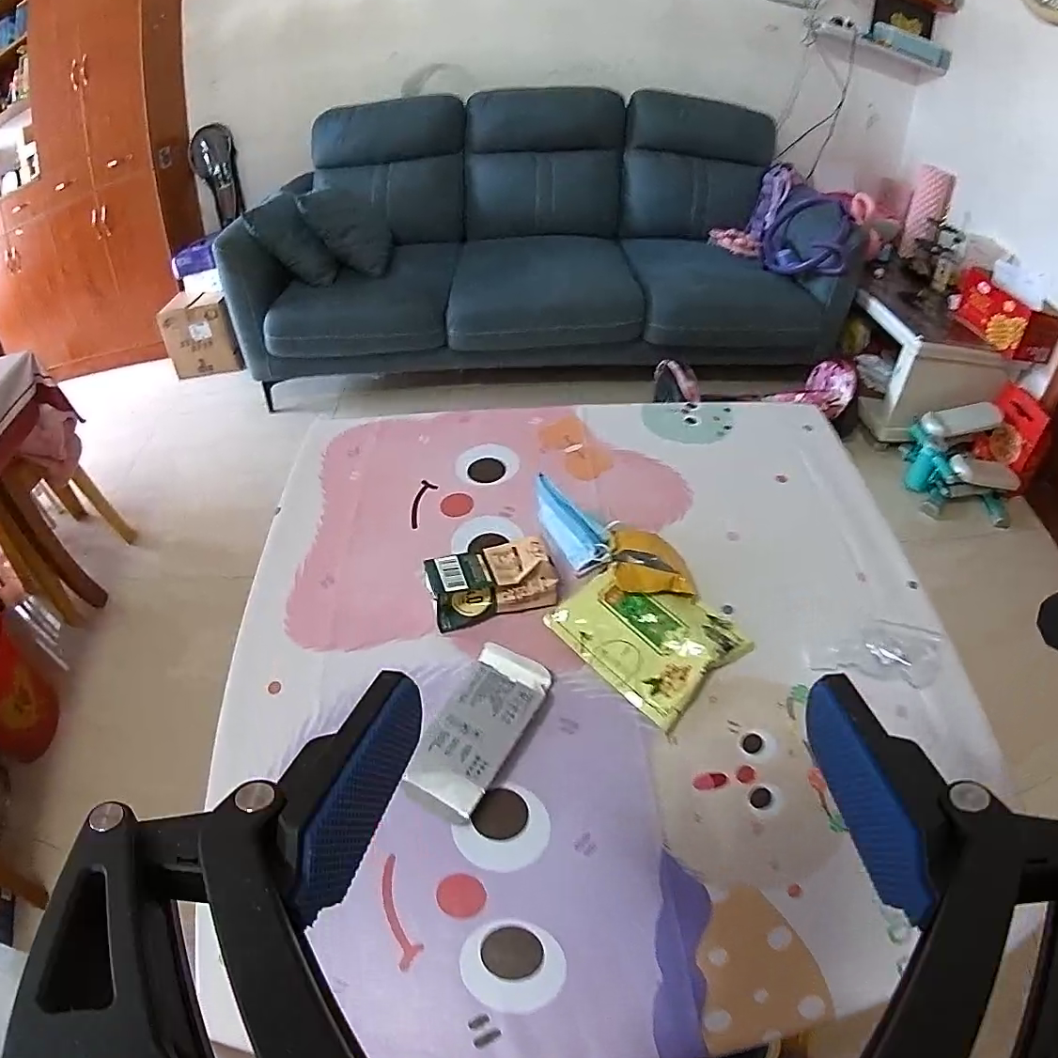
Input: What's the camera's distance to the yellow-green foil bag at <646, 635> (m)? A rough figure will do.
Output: 0.45m or so.
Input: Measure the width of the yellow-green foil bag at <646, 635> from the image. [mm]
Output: It measures about 121mm.
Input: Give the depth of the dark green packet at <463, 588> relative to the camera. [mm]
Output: Close to 440mm.
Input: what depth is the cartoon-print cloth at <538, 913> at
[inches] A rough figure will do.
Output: About 12in.
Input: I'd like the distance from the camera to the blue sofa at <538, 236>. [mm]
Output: Maybe 1932mm.
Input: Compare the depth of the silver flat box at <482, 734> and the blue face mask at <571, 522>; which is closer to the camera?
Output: the silver flat box
